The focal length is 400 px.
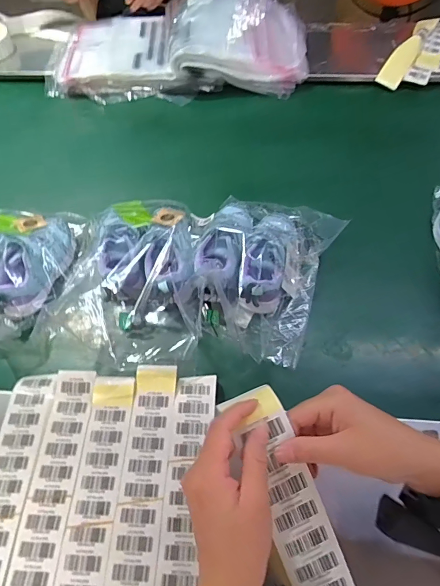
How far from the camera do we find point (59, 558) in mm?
417

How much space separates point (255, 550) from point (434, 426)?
293mm

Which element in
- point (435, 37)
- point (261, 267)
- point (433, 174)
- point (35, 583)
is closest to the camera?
point (35, 583)

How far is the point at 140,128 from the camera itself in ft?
3.008

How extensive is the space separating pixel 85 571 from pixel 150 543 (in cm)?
6.9

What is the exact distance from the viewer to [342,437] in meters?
0.329

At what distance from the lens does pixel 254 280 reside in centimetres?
55.4

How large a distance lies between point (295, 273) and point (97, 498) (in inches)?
15.45

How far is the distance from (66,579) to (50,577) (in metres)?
0.017

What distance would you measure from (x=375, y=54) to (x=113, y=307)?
0.824 m

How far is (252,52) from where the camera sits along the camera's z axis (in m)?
0.858

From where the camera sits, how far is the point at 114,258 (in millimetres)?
599

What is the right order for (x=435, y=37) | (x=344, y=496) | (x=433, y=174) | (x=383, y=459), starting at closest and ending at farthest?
(x=383, y=459) → (x=344, y=496) → (x=433, y=174) → (x=435, y=37)

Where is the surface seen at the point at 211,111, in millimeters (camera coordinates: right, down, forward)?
(-20, -400, 887)

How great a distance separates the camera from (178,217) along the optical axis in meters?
0.626

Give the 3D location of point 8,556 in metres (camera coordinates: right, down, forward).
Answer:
(-0.220, 0.276, 0.419)

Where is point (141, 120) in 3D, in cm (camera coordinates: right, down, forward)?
(-17.8, -39.2, 91.0)

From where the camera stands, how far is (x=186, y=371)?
0.558 m

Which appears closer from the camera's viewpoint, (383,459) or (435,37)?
(383,459)

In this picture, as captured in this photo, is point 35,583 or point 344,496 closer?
point 35,583

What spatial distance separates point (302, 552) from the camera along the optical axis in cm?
34.5

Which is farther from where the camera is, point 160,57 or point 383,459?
point 160,57

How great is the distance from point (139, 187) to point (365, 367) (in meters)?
0.677
